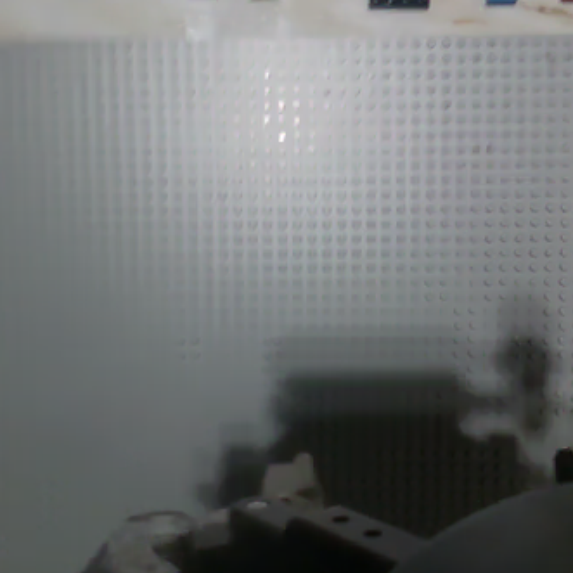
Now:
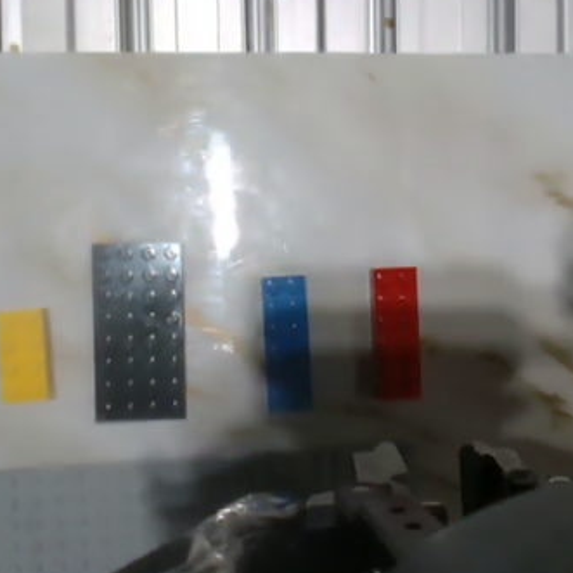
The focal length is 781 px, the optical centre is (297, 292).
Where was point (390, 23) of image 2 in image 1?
out of view
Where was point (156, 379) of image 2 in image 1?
out of view
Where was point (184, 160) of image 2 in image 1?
out of view
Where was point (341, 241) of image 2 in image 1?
out of view
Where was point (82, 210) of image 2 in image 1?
out of view
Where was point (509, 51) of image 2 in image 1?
out of view
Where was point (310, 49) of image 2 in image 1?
out of view
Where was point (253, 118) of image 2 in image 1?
out of view
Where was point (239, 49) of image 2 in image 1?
out of view
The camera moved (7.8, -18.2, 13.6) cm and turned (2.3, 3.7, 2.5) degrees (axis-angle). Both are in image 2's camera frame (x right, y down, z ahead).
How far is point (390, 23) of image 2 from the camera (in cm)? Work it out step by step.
Same point in image 1: out of view, so can't triangulate
Depth by eye ≈ 29.0 cm
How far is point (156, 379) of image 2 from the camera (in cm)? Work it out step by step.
Same point in image 1: out of view, so can't triangulate
Depth by eye ≈ 28.2 cm
